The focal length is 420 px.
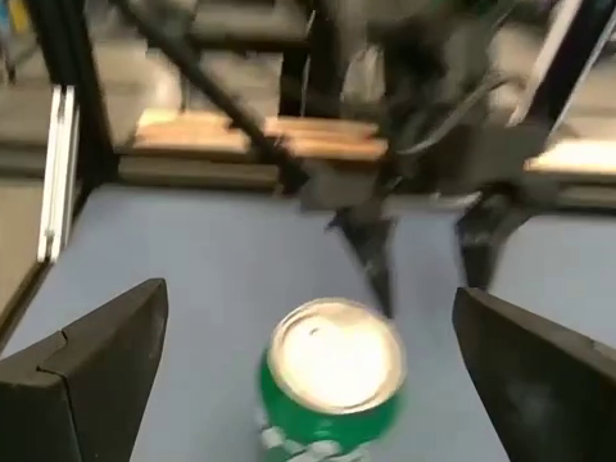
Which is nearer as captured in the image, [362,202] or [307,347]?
[307,347]

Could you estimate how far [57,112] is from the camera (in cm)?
36.6

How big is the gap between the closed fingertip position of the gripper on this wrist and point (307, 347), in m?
0.080

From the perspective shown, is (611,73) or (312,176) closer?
(312,176)

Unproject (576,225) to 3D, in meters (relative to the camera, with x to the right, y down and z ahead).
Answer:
(0.297, -0.007, 0.482)

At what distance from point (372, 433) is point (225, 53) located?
723mm

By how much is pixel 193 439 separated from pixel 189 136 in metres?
0.350

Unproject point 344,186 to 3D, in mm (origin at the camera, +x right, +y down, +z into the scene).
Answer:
(24, -29, 278)

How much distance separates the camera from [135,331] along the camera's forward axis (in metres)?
0.081

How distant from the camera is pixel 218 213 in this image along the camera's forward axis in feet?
1.399

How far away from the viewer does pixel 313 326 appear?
19.1 centimetres

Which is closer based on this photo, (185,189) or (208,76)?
(208,76)

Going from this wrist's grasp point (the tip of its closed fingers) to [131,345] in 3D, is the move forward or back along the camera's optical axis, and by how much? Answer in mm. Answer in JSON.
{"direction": "back", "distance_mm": 30}

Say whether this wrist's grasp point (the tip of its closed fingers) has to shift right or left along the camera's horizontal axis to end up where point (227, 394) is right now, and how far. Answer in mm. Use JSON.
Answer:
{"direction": "left", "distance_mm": 58}

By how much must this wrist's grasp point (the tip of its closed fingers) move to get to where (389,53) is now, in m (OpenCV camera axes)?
(0.043, -0.117, 0.124)

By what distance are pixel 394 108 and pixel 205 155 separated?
26.3 centimetres

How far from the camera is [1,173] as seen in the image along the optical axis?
421mm

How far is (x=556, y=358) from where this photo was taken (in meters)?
0.075

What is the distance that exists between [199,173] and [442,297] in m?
0.275

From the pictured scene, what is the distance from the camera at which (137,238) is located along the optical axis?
0.386 metres

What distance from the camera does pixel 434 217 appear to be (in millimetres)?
460

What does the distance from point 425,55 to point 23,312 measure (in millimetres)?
342

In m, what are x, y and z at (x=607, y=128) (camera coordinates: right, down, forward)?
(1.983, -0.679, 2.893)

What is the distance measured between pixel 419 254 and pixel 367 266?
14.5 centimetres

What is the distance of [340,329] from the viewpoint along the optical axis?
0.192m

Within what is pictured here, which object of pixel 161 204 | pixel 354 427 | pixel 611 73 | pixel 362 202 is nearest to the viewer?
pixel 354 427

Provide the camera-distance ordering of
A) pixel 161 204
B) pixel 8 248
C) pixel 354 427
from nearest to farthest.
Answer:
pixel 354 427, pixel 161 204, pixel 8 248
